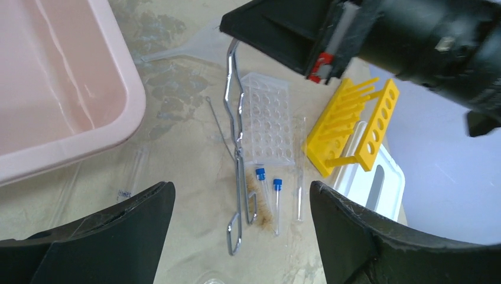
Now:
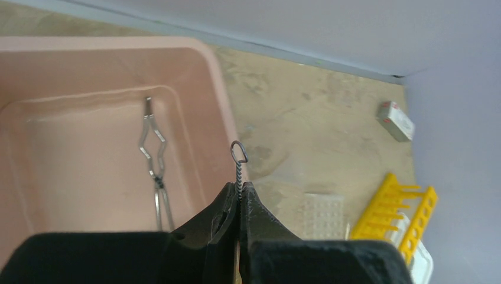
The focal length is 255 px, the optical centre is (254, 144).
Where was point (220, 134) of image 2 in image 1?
out of view
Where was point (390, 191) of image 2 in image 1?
[347, 95]
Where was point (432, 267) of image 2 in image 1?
[404, 184]
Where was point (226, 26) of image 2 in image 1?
out of view
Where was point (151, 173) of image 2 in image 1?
out of view
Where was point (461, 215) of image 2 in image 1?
[425, 117]
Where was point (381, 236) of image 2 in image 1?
[342, 140]
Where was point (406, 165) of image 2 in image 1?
[362, 76]
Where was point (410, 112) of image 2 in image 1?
hidden
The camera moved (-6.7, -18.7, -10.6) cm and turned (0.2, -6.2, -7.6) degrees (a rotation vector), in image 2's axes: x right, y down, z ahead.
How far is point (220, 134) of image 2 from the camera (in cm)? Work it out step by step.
Same point in image 1: out of view, so can't triangulate
Estimated depth ≈ 27.3 cm
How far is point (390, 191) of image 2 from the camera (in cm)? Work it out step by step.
Same point in image 1: (347, 95)
Lens distortion: small
Corrected for the turn = (347, 95) rotated by (-0.2, 6.2, 7.6) degrees = (386, 109)
Disparity in y = 109 - 191 = -82 px
Pixels from centre = 109 - 144 = -35 px
Depth = (focal length × move down - pixels from centre × move ahead) / disparity = (255 × (-18.7) - (-35) × (-10.6)) / (-82) = (-4768.5 - 371) / (-82) = -5139.5 / (-82) = 62.7 cm
